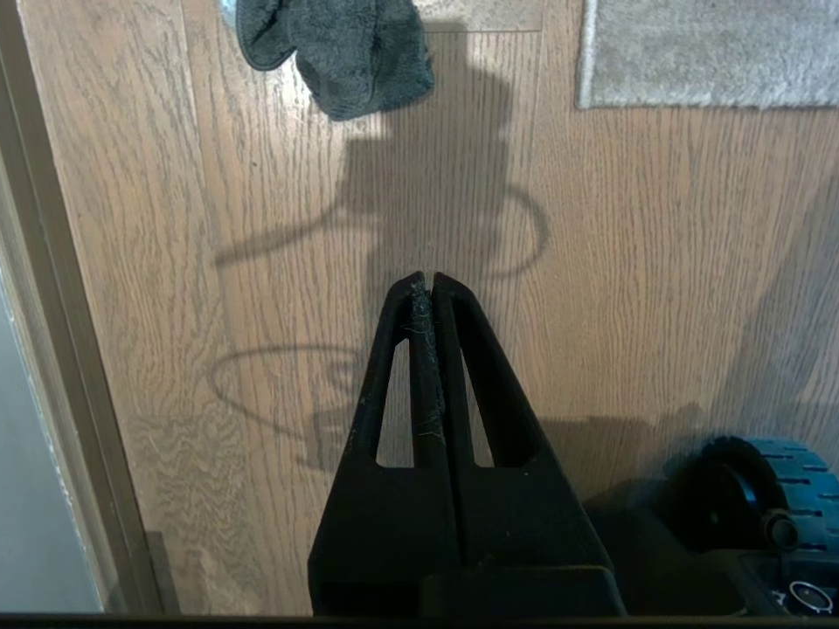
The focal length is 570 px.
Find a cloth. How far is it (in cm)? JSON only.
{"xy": [343, 53], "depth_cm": 34.5}
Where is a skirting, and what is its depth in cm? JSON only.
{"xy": [47, 306], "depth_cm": 43.5}
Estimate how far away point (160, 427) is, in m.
0.55
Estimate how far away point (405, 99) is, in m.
0.41
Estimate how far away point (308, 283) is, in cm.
48.4
